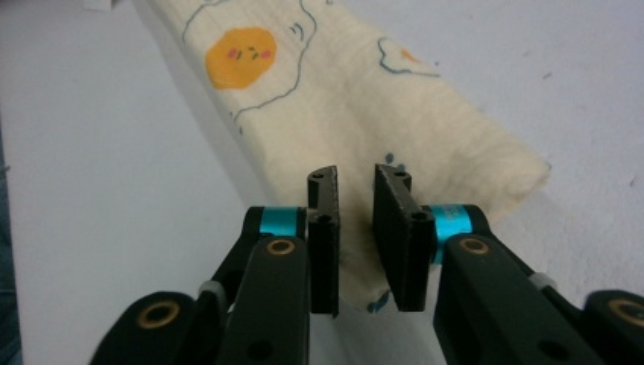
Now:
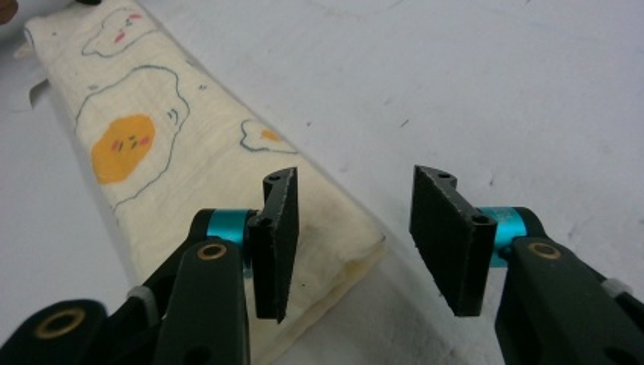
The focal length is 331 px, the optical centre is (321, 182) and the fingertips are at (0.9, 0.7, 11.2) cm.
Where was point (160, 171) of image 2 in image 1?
[288, 87]
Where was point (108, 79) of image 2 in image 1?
out of view
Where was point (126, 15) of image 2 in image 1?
out of view
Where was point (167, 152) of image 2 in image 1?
[295, 70]
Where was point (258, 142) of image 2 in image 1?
[399, 62]
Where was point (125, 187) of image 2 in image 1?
[247, 96]
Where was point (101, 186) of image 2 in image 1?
[217, 90]
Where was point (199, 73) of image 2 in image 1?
out of view
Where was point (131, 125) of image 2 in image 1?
[248, 37]
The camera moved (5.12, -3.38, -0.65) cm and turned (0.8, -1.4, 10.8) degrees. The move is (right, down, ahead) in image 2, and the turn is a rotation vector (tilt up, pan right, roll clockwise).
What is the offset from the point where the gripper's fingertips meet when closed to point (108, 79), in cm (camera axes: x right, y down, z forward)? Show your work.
Match in image 1: out of view, so can't triangulate
Depth ~ 20.7 cm
Right of the camera = (x - centre x) * depth / focal length = (108 - 321) * 20.7 / 331 = -13.3 cm
Down from the camera = (y - centre y) * depth / focal length = (79 - 182) * 20.7 / 331 = -6.4 cm
From the fingertips = (right, down, depth) - fingertips = (-13.3, -6.4, 20.7) - (0.9, 0.7, 11.2) = (-14.2, -7.1, 9.5) cm
Between the fingers? no
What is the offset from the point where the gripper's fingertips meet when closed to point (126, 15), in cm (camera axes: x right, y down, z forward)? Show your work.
Match in image 1: out of view, so can't triangulate
Depth ~ 23.5 cm
Right of the camera ~ -14.0 cm
Down from the camera ~ -11.9 cm
From the fingertips = (right, down, depth) - fingertips = (-14.0, -11.9, 23.5) - (0.9, 0.7, 11.2) = (-14.9, -12.6, 12.3) cm
Between the fingers? no
